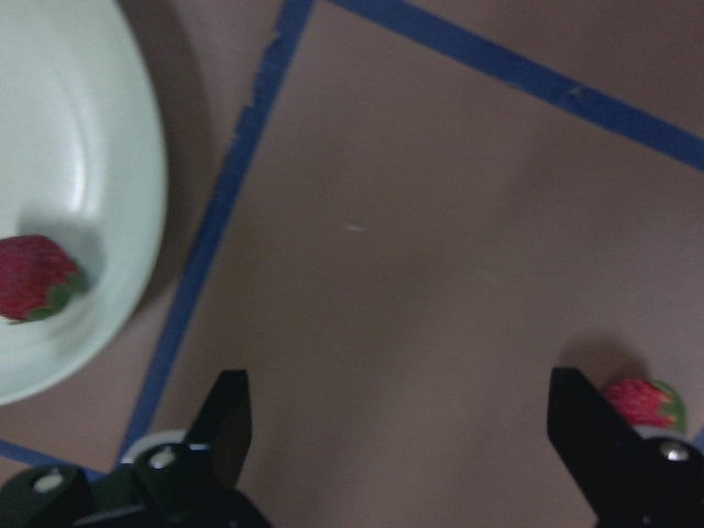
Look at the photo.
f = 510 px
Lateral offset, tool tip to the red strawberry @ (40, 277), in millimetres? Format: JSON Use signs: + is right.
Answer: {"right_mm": -125}
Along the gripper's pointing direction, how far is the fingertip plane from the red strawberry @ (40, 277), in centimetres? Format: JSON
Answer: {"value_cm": 2.5}
